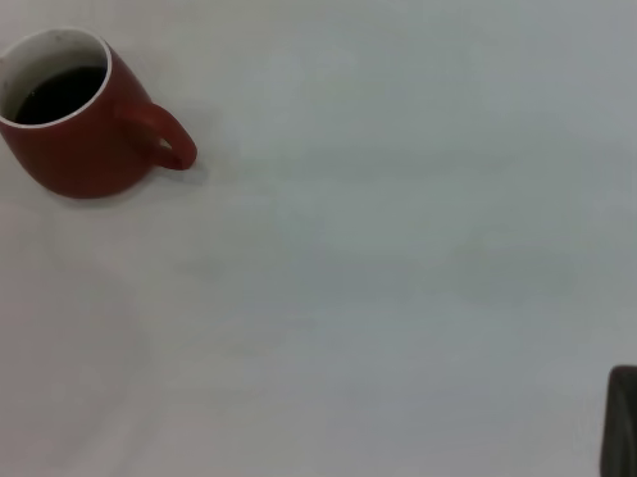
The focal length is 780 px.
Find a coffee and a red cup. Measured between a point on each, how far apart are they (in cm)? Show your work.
Coffee: pixel (67, 91), depth: about 55.6 cm
Red cup: pixel (95, 151), depth: about 51.7 cm
Difference across the image: about 5.7 cm
Depth difference = 55.6 - 51.7 = 3.9 cm
Distance = sqrt(difference across the image^2 + depth difference^2) = sqrt(5.7^2 + 3.9^2) = 6.9 cm
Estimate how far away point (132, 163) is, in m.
0.546
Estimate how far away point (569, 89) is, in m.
0.591
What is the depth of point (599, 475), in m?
0.450
